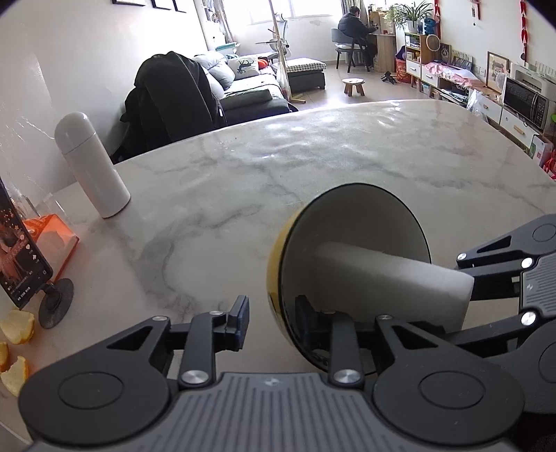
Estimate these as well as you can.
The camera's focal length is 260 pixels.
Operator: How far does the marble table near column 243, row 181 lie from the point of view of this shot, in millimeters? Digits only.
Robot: 352
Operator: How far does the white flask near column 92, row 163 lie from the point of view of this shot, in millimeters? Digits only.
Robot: 307
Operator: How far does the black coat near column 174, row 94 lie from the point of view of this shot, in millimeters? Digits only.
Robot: 839
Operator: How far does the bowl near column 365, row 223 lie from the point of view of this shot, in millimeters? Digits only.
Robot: 147
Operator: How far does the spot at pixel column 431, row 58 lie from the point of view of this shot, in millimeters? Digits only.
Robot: 2082
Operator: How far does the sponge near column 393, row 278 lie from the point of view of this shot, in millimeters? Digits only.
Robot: 117
